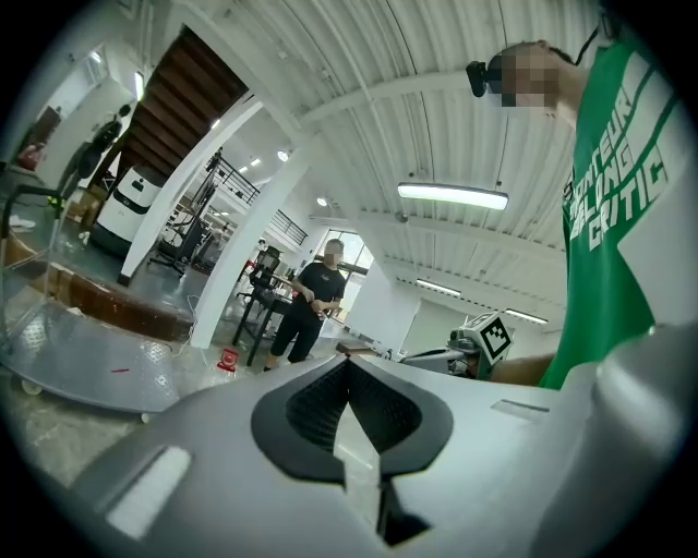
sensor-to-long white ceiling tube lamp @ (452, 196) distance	1.46 m
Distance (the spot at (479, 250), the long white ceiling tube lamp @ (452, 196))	1.61 m
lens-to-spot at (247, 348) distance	1.91 m
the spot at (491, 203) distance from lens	1.25 m
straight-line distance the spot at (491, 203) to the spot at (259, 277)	3.69 m
